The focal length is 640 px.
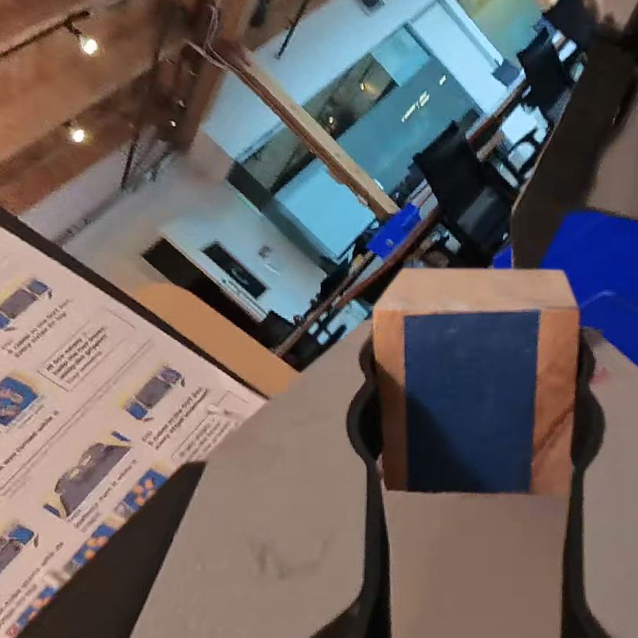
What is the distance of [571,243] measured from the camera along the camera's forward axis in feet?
1.851

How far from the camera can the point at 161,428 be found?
633mm

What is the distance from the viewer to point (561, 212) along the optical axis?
0.194m

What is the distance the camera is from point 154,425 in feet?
2.082
